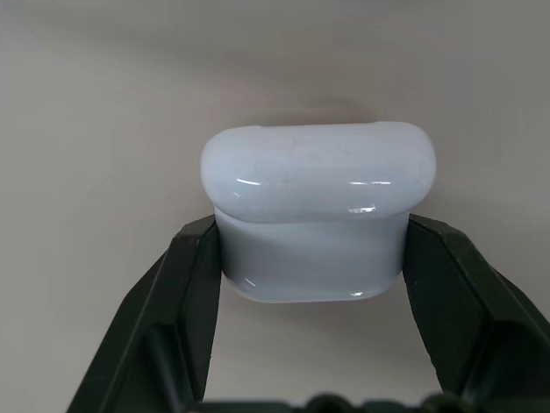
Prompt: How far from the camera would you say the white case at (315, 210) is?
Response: approximately 7.7 centimeters

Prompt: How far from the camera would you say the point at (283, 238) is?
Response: approximately 8.4 centimeters

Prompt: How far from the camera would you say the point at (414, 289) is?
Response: approximately 8.5 centimeters

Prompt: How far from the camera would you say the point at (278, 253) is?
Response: approximately 8.6 centimeters

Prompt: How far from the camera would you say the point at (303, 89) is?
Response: approximately 8.8 centimeters

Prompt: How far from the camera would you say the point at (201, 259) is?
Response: approximately 7.4 centimeters

